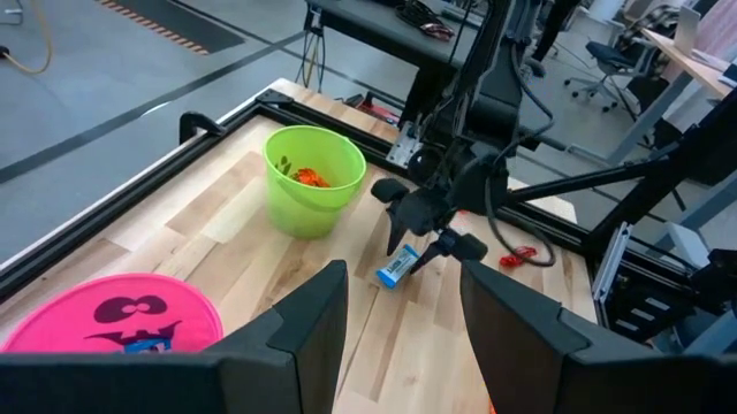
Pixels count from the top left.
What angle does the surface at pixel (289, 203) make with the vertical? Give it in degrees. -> 9
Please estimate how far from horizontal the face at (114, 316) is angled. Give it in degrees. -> 82
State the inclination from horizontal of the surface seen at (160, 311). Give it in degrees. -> 81
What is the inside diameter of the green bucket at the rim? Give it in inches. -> 5.6
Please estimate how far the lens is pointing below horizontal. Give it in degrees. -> 41
